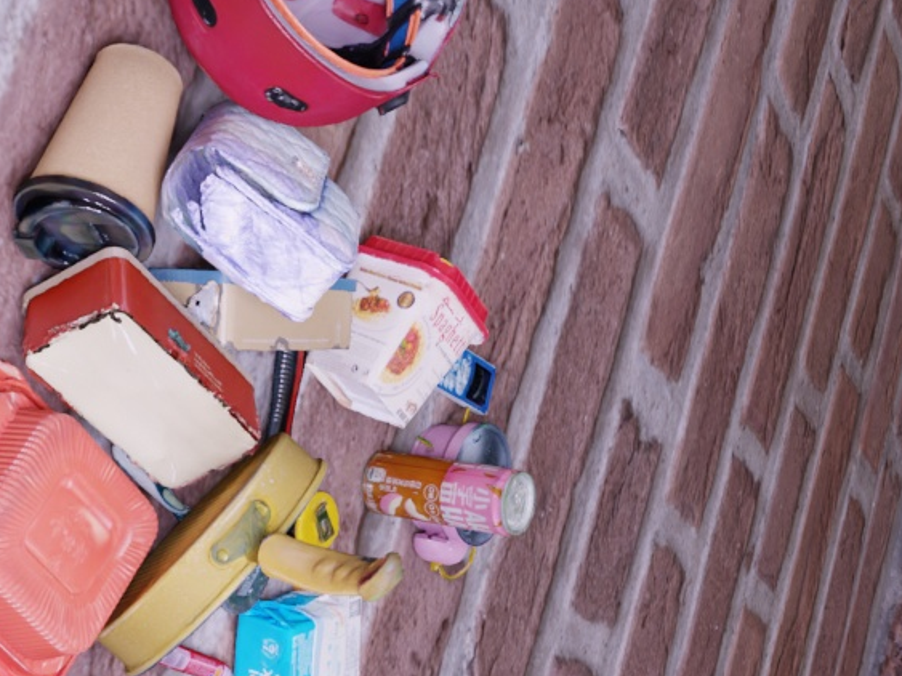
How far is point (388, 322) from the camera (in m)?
1.17
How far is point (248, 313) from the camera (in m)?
1.06
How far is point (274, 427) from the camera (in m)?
1.16
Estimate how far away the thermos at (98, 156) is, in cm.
94.7
